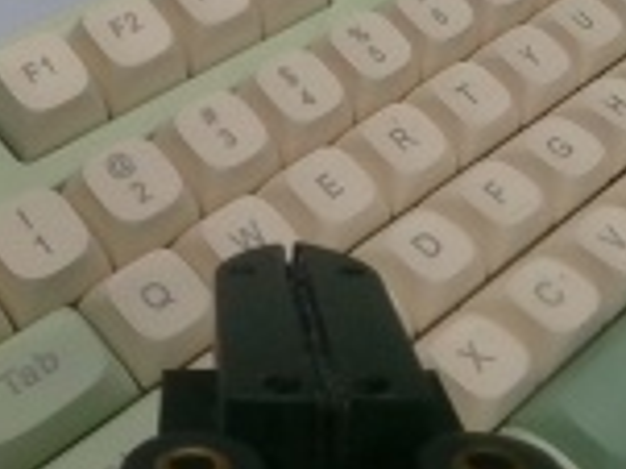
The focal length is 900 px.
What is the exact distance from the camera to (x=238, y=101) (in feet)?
0.524

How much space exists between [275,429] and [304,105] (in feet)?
0.323

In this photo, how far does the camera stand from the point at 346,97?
16.9 centimetres

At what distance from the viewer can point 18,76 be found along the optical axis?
15.0cm

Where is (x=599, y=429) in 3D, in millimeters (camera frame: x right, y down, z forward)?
(42, 30, 141)

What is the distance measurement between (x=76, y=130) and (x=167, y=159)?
0.017 metres

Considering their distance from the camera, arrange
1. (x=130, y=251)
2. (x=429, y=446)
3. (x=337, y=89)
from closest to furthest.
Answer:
(x=429, y=446) → (x=130, y=251) → (x=337, y=89)

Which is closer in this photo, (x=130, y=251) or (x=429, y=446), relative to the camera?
(x=429, y=446)

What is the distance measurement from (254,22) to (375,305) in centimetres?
10.2

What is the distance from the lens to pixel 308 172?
0.519ft

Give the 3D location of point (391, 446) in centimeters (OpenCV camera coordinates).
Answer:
(0.6, 1.7, 7.5)

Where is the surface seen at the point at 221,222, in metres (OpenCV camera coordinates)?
(-0.015, -0.002, 0.148)

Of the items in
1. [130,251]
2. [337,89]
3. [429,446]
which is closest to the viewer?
[429,446]

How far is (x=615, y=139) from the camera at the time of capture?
18.1 centimetres

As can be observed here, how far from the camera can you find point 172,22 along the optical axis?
0.171m

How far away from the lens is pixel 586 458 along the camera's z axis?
13.8cm

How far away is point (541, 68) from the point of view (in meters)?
0.186

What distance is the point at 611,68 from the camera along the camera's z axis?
200 millimetres

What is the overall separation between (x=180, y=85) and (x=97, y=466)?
0.077 meters

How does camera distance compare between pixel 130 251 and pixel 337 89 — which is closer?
pixel 130 251

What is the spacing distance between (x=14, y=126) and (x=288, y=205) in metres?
0.049

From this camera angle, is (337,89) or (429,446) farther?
(337,89)

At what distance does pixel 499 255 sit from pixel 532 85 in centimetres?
4.1
